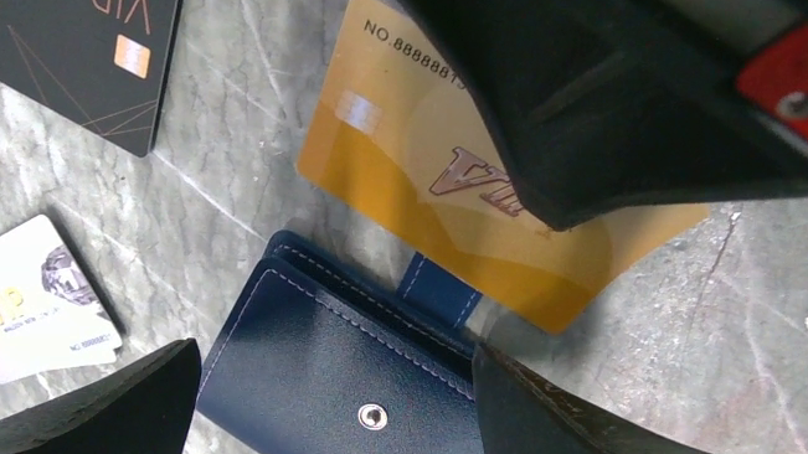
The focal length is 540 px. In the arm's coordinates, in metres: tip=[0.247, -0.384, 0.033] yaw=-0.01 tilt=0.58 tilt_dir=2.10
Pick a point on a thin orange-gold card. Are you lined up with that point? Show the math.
Thin orange-gold card: pixel (399, 155)
Where the gripper would land: (338, 347)
Gap right in the picture ~ 0.013 m
Gap up in the picture ~ 0.053 m
Picture right, in the arm's axes = (cos(yaw), sin(yaw)) = (cos(-0.01), sin(-0.01)) = (1.000, -0.010)
Picture up, in the arm's axes = (-sin(yaw), cos(yaw)) = (0.010, 1.000)
Move = gap right * picture right + gap up * picture up = 0.013 * (1.000, -0.010) + 0.053 * (0.010, 1.000) = (0.014, 0.053) m
New position = tip + move = (0.247, -0.384) + (0.014, 0.053) = (0.261, -0.331) m
Length of the move = sqrt(0.014**2 + 0.053**2) = 0.055 m
Lined up (within 0.02 m)? 0.055 >= 0.02, so no
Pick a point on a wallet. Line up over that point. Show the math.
Wallet: pixel (336, 388)
Where the gripper would land: (338, 347)
Gap right in the picture ~ -0.001 m
Gap up in the picture ~ -0.013 m
Picture right, in the arm's axes = (cos(yaw), sin(yaw)) = (cos(-0.01), sin(-0.01)) = (1.000, -0.010)
Picture up, in the arm's axes = (-sin(yaw), cos(yaw)) = (0.010, 1.000)
Move = gap right * picture right + gap up * picture up = -0.001 * (1.000, -0.010) + (-0.013) * (0.010, 1.000) = (-0.001, -0.013) m
New position = tip + move = (0.247, -0.384) + (-0.001, -0.013) = (0.246, -0.397) m
Length of the move = sqrt((-0.001)**2 + (-0.013)**2) = 0.013 m
Already lined up (within 0.02 m)? 0.013 < 0.02, so yes
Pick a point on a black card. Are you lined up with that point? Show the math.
Black card: pixel (73, 45)
Where the gripper would land: (338, 347)
Gap right in the picture ~ -0.086 m
Gap up in the picture ~ 0.079 m
Picture right, in the arm's axes = (cos(yaw), sin(yaw)) = (cos(-0.01), sin(-0.01)) = (1.000, -0.010)
Picture up, in the arm's axes = (-sin(yaw), cos(yaw)) = (0.010, 1.000)
Move = gap right * picture right + gap up * picture up = -0.086 * (1.000, -0.010) + 0.079 * (0.010, 1.000) = (-0.085, 0.080) m
New position = tip + move = (0.247, -0.384) + (-0.085, 0.080) = (0.162, -0.304) m
Length of the move = sqrt((-0.085)**2 + 0.080**2) = 0.117 m
Lined up (within 0.02 m)? 0.117 >= 0.02, so no
